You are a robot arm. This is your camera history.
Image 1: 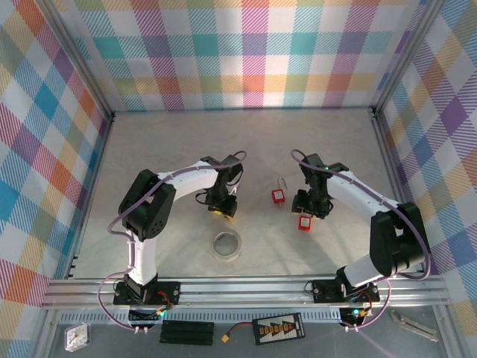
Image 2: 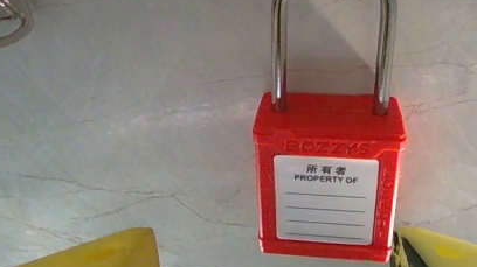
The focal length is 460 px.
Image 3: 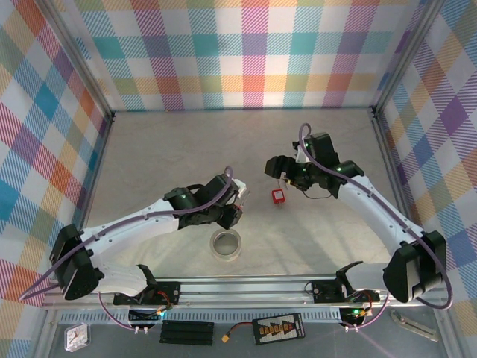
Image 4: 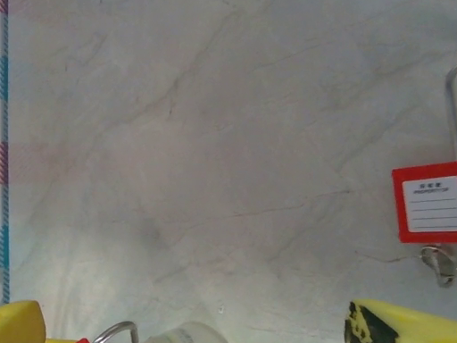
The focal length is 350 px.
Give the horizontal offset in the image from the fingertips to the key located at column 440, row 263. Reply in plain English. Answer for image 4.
15.3 cm right.
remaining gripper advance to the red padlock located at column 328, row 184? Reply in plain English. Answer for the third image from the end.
It's 3.0 cm.
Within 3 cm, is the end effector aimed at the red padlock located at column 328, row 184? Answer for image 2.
Yep
